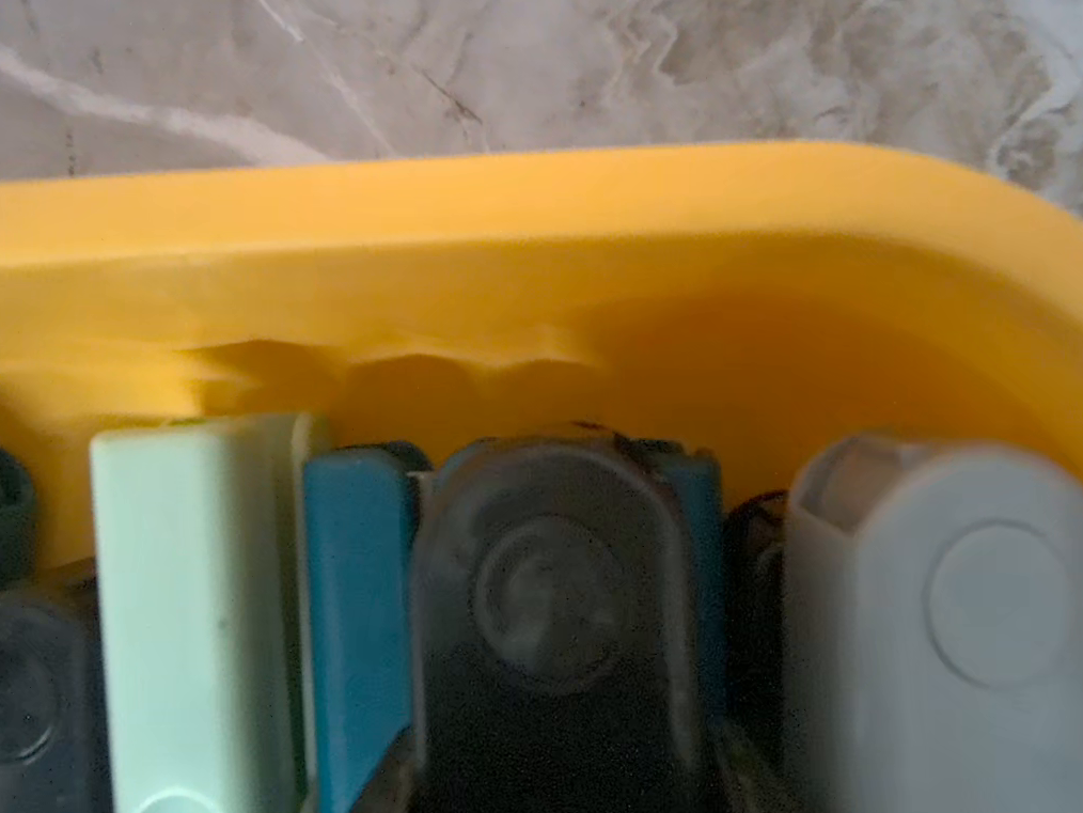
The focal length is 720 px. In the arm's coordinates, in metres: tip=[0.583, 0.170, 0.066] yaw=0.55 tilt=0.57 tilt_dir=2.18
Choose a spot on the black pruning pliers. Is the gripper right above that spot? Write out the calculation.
Black pruning pliers: at (548, 607)
Spot straight below the gripper: (576, 764)
Gap right in the image ≈ -0.002 m
Gap up in the image ≈ 0.025 m
Image right, in the arm's axes = (cos(yaw), sin(yaw)) = (cos(0.55), sin(0.55)) = (0.853, 0.523)
Image up, in the arm's axes = (-sin(yaw), cos(yaw)) = (-0.523, 0.853)
Move = gap right × image right + gap up × image up = -0.002 × (0.853, 0.523) + 0.025 × (-0.523, 0.853) = (-0.015, 0.020) m
Goal = tip + move = (0.583, 0.170) + (-0.015, 0.020) = (0.568, 0.190) m
Length of the move = √((-0.015)² + 0.020²) = 0.025 m
Lined up (within 0.02 m)? 0.025 ≥ 0.02, so no
